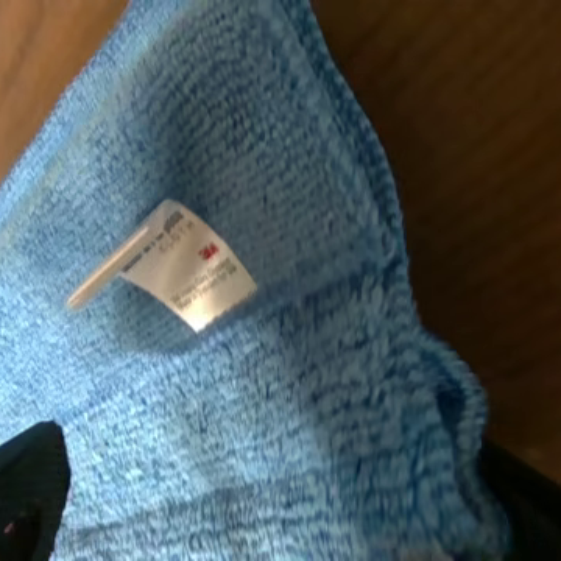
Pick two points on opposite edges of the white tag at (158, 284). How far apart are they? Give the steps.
Actual size ≈ 2.6 cm
Endpoints: (120, 247), (202, 327)
Apparent size = √((202 − 120)² + (327 − 247)²) = 115 px
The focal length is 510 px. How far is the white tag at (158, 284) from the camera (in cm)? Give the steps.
Depth = focal length × actual size / apparent size = 510 × 2.6 / 115 = 11.5 cm
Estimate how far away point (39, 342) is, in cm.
13.6
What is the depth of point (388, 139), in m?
0.087
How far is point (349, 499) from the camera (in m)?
0.093
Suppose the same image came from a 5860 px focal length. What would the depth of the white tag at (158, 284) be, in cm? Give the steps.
Depth = focal length × actual size / apparent size = 5860 × 2.6 / 115 = 132.5 cm
